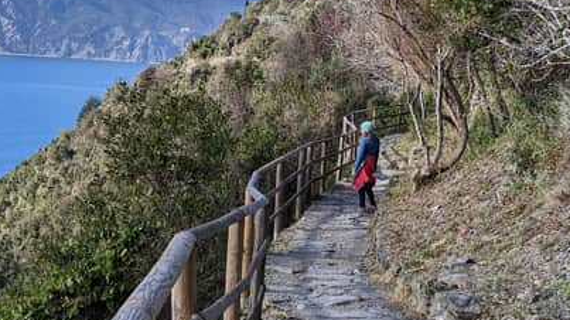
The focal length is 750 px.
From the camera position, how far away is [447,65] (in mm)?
13118

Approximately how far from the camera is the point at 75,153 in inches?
1428

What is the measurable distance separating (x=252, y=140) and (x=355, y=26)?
4029mm

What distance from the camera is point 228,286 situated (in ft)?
16.4

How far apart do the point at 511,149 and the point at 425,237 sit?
1843 mm

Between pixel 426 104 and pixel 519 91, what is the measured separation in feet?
30.2

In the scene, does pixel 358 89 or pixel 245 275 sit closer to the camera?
pixel 245 275

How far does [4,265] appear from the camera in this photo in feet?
57.4

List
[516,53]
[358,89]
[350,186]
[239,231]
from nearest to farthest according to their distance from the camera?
[239,231], [516,53], [350,186], [358,89]

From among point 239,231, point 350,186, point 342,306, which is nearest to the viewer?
point 239,231

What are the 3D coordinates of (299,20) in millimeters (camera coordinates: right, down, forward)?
(659, -6059, 32624)

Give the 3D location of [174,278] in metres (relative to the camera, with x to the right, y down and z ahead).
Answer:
(-0.39, 0.42, 2.77)

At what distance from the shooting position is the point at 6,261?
1749cm

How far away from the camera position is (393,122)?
23.2 m

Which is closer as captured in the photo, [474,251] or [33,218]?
[474,251]

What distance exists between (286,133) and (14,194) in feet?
59.8

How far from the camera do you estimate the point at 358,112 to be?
21765 mm

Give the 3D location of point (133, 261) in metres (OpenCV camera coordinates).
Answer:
(-1.88, 1.27, 9.72)

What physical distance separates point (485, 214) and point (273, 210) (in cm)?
298

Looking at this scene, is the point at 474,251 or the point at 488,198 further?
the point at 488,198

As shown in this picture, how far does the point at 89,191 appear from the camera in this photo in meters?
15.6

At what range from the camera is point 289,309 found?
7375 mm

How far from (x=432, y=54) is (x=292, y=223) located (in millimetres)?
4029
